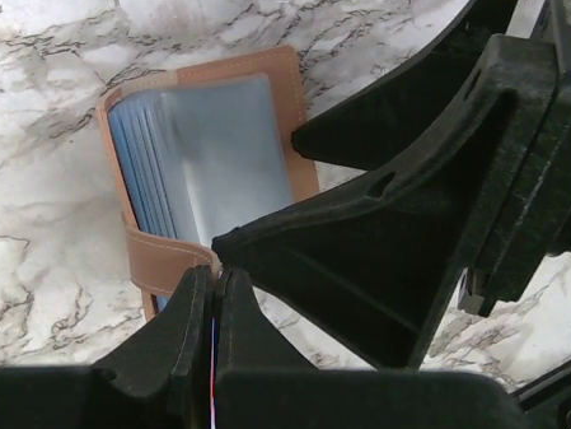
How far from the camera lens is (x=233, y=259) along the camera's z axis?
178 millimetres

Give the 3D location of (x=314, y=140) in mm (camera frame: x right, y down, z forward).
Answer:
(14, -36, 244)

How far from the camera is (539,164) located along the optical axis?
0.374 ft

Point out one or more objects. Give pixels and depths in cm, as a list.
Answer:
- open card holder (211, 147): 24.3 cm

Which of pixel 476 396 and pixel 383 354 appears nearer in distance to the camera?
pixel 476 396

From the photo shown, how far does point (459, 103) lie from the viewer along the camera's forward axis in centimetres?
11.9

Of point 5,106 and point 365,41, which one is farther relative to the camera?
point 365,41

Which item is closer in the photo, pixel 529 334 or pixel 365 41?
pixel 365 41

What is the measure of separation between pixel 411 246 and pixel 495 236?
0.022 meters

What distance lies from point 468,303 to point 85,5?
0.647 ft

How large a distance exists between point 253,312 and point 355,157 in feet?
0.491

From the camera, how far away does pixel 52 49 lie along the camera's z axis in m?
0.212

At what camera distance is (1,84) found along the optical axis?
0.677ft

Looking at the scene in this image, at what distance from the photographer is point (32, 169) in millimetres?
220

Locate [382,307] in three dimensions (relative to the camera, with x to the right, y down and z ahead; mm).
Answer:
(30, 29, 159)

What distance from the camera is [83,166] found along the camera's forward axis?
229mm

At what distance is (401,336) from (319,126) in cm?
11.3

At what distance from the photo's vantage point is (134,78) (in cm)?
22.9
